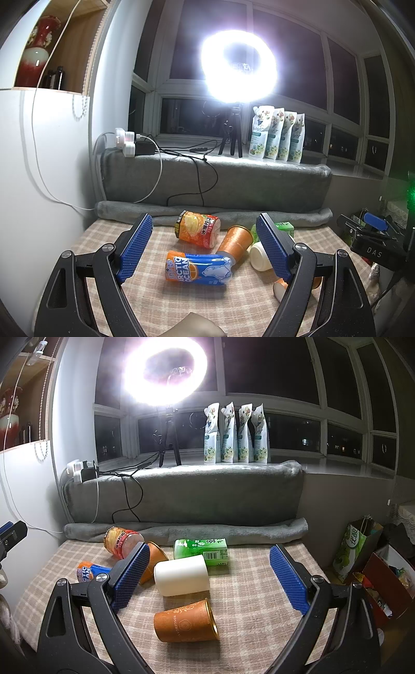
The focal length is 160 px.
the depth at the white cup at (259,258)? (Unit: meters)
0.29
From the camera's point of view, which is nearer: the orange-red drink can at (198,227) or the Arctic Ocean can at (198,268)?
Arctic Ocean can
between pixel (185,139) and pixel (84,236) which is further from camera
pixel (185,139)
Distance from camera: which is greater, pixel (322,128) or pixel (123,63)?
pixel (322,128)
Which is the more distant of pixel (186,37) and pixel (312,240)?
pixel (186,37)
